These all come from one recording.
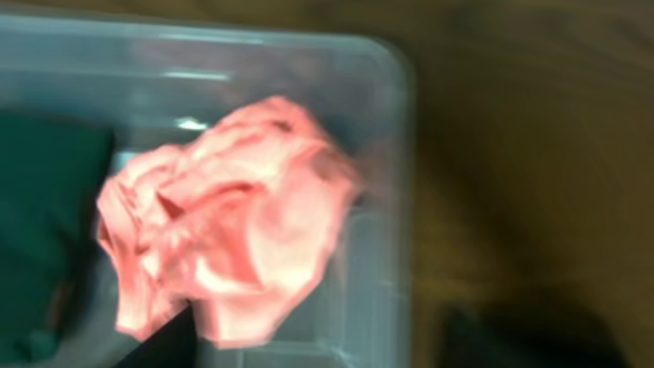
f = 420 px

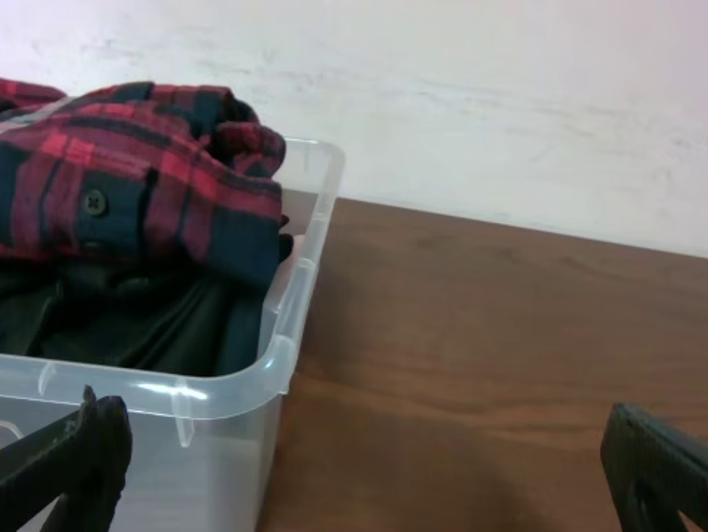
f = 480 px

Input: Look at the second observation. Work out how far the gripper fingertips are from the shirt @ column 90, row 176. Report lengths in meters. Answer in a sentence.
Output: I estimate 0.17 m.
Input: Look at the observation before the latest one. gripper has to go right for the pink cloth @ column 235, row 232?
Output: No
